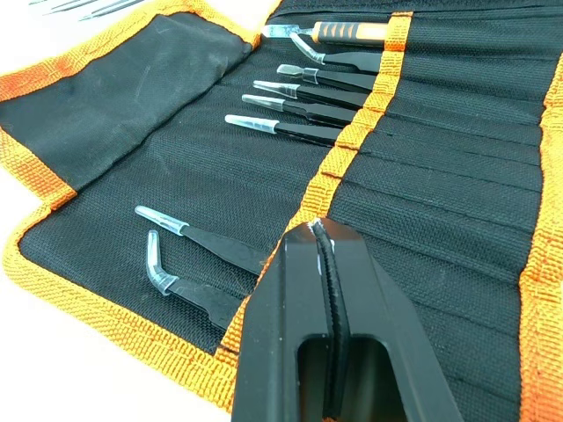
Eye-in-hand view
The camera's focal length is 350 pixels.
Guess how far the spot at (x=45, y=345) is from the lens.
It's about 0.094m away.
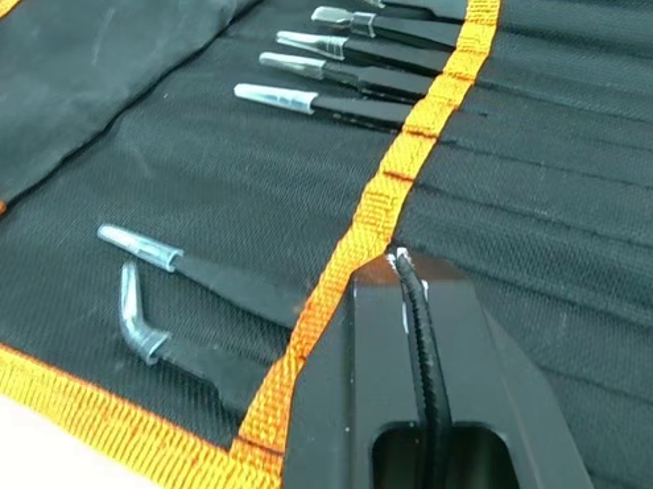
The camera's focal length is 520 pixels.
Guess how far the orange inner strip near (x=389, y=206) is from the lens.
It's about 0.120m away.
